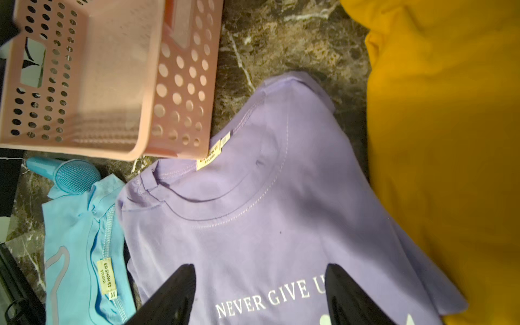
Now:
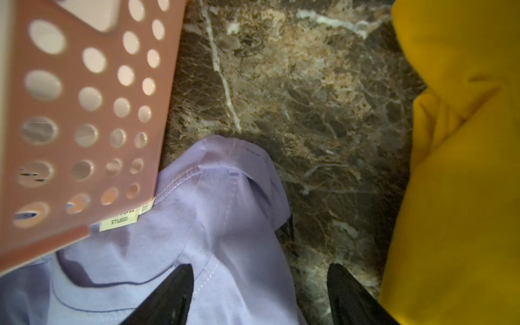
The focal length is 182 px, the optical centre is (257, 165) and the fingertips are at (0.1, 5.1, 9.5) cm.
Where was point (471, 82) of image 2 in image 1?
[384, 13]
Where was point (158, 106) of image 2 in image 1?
[208, 93]
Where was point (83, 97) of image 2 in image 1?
[176, 79]
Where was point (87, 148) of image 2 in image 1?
[177, 105]
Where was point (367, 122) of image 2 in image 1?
[338, 65]
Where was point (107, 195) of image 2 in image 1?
[185, 138]
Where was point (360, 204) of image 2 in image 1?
[345, 119]
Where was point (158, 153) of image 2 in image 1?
[209, 124]
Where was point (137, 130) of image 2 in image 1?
[198, 104]
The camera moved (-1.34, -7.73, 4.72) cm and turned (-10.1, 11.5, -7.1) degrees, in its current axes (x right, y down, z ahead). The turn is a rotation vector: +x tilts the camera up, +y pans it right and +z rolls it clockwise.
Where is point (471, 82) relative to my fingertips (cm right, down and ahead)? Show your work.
Same point in image 1: (384, 13)
Lens distortion: small
With the camera's turn undone = (384, 13) rotated by (10.1, -11.5, 7.1) degrees = (370, -8)
Parallax in x = 370 - 471 = -101 px
Pixels from centre = 370 - 257 = 113 px
Depth = (focal length * move right - pixels from centre * move ahead) / parallax = (182 * (-1.34) - 113 * 4.72) / (-101) = (-243.88 - 533.36) / (-101) = -777.24 / (-101) = 7.7 cm
Right of the camera ≈ 9.1 cm
Down from the camera ≈ -3.3 cm
Offset = (right, down, depth) - fingertips = (9.1, -3.3, 7.7) - (0.1, 5.1, 9.5) = (9.0, -8.4, -1.8) cm
Between the fingers? no
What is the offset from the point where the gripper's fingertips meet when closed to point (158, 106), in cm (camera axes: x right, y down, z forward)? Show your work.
Same point in image 1: (208, 93)
Lens distortion: small
With the camera's turn undone = (208, 93) rotated by (10.1, -11.5, 7.1) degrees = (172, 36)
Parallax in y = 36 - 106 = -70 px
Pixels from centre = 36 - 165 = -129 px
Depth = (focal length * move down - pixels from centre * move ahead) / parallax = (182 * (-7.73) - (-129) * 4.72) / (-70) = (-1406.86 - (-608.88)) / (-70) = -797.98 / (-70) = 11.4 cm
Right of the camera ≈ -6.2 cm
Down from the camera ≈ -3.5 cm
Offset = (right, down, depth) - fingertips = (-6.2, -3.5, 11.4) - (0.1, 5.1, 9.5) = (-6.3, -8.6, 1.9) cm
Between the fingers? no
